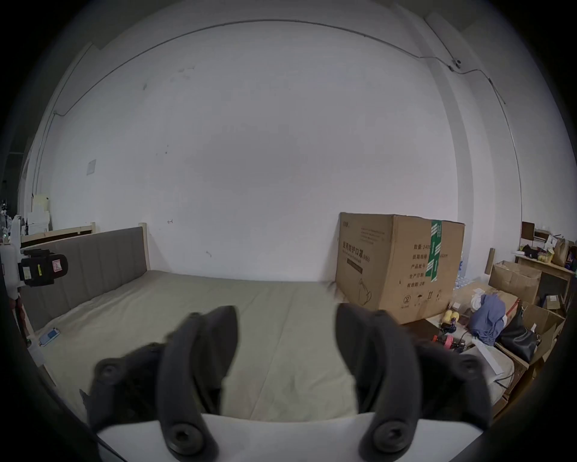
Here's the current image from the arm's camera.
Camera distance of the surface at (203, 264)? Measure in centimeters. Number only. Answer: 114.4
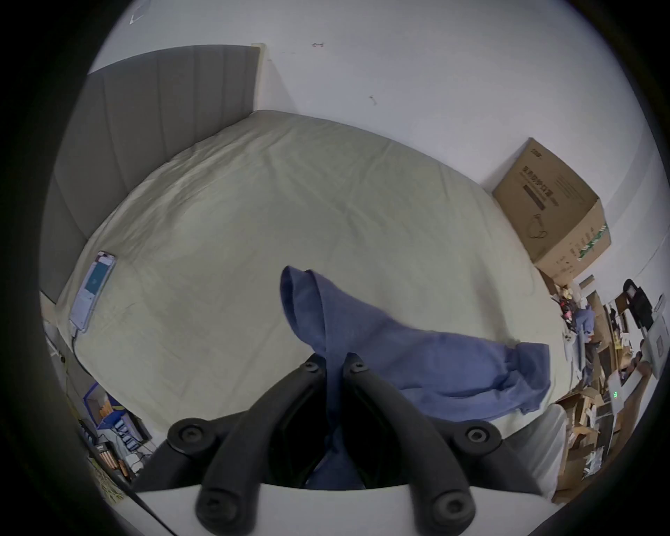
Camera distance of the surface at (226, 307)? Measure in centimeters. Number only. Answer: 23.8
